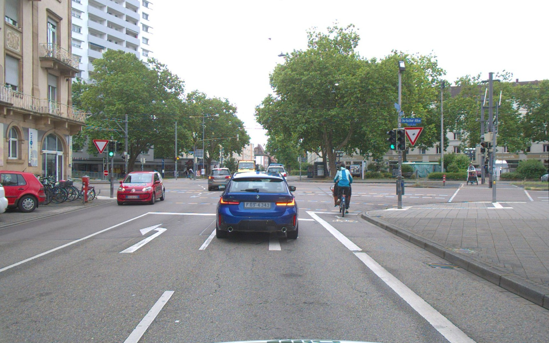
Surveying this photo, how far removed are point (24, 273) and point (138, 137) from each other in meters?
74.6

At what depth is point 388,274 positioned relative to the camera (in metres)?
6.96

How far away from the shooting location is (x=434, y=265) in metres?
7.82

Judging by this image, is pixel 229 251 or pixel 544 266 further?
pixel 229 251

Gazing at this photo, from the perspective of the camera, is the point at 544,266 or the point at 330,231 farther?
the point at 330,231

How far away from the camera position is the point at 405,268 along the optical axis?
24.5 ft

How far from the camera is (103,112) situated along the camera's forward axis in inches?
3143

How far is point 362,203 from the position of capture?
21.7 metres

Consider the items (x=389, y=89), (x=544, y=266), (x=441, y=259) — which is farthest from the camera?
(x=389, y=89)

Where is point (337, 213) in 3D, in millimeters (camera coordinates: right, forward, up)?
(2158, 17083, -1590)

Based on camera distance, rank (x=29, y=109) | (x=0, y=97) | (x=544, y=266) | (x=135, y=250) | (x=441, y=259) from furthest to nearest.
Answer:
1. (x=29, y=109)
2. (x=0, y=97)
3. (x=135, y=250)
4. (x=441, y=259)
5. (x=544, y=266)

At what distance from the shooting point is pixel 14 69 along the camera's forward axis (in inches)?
1057

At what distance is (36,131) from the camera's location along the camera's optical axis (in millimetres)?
28841

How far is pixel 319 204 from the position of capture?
69.3 feet

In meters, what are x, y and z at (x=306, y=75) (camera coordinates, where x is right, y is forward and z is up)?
(3.48, 59.38, 11.45)

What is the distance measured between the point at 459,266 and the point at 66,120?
29.5 meters

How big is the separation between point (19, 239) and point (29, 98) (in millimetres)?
19912

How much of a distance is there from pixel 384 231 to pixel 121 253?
21.4ft

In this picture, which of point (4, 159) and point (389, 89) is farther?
point (389, 89)

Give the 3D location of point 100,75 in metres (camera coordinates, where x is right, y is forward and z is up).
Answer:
(-30.77, 79.57, 15.24)

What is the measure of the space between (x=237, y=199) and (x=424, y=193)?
69.1ft

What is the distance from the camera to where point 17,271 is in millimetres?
7347

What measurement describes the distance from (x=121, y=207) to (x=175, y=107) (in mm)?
59418
